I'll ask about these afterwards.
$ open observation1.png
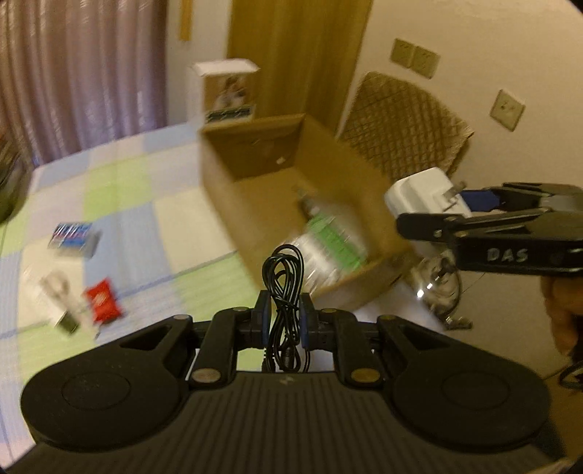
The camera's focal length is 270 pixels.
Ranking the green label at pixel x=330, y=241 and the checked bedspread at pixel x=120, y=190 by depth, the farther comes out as the checked bedspread.
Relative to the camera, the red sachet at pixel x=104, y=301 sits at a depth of 30.7 cm.
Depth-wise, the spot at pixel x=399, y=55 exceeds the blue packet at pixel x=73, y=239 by 36.4 cm.
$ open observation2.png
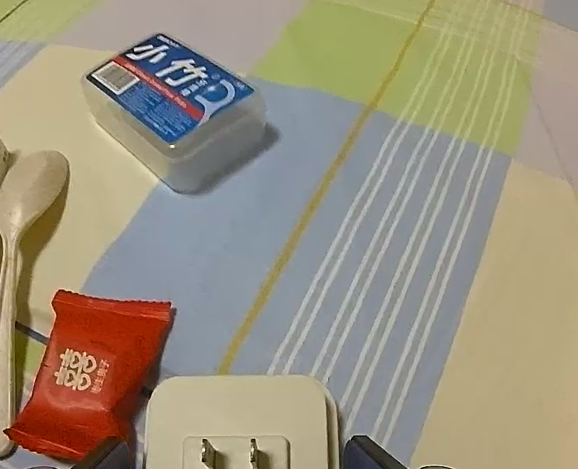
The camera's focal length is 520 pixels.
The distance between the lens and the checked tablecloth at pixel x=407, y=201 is 23.0 cm.
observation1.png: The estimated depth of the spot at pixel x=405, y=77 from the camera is 72.5 cm.
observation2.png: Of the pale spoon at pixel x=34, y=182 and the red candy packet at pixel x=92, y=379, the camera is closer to the red candy packet.
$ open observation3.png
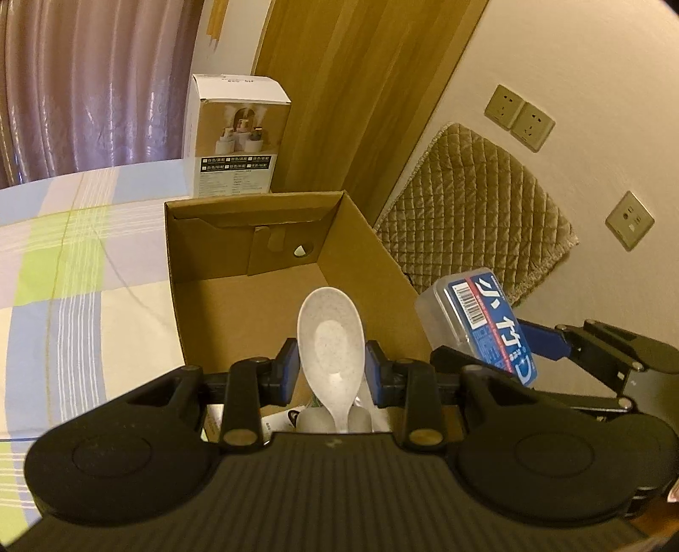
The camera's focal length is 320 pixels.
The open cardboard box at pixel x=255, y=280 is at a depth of 41.4 cm.
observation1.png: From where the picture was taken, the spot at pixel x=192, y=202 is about 48.1 cm away.
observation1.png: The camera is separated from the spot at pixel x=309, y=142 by 51.0 cm.
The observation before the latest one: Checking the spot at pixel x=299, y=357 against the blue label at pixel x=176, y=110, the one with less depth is the spot at pixel x=299, y=357.
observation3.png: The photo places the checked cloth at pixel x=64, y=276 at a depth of 30.5 cm.
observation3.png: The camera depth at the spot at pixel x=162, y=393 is 7.7 cm.
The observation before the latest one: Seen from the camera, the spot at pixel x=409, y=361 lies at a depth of 18.8 cm.
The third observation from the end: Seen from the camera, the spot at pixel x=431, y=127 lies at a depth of 66.7 cm.
